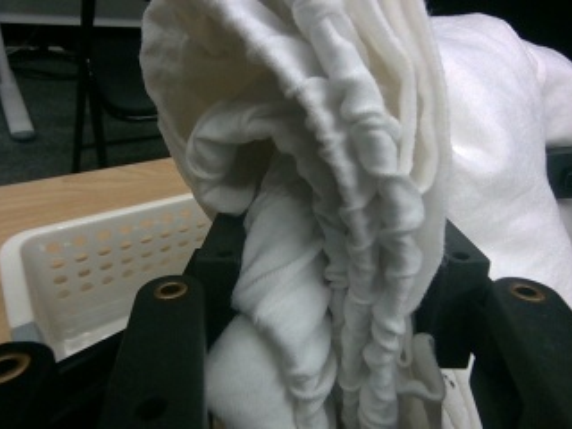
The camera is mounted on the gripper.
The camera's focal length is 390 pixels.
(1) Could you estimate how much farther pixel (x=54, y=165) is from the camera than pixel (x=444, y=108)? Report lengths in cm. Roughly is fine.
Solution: That's about 118 cm.
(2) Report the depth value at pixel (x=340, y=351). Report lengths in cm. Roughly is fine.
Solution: Maybe 8 cm.
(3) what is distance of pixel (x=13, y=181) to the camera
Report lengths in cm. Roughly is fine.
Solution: About 116 cm.
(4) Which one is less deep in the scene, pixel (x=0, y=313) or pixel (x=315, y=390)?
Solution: Pretty sure it's pixel (x=315, y=390).
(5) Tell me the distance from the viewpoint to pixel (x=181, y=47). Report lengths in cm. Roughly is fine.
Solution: It's 8 cm away.
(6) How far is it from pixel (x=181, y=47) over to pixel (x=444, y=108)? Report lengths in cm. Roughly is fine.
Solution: It's about 5 cm.
